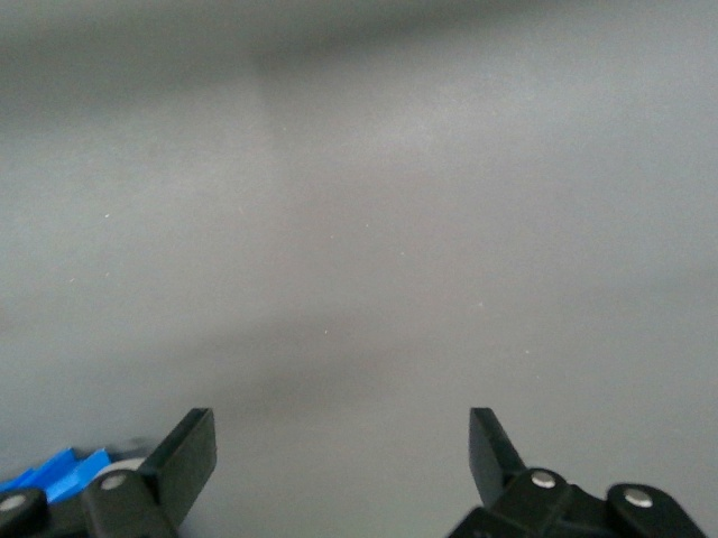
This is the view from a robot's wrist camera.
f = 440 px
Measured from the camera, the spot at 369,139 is 494 mm away.
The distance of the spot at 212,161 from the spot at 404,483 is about 472 mm.
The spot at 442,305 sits 528 mm from the camera.
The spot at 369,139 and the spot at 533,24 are 218 mm apart.
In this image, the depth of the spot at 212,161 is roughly 497 mm.
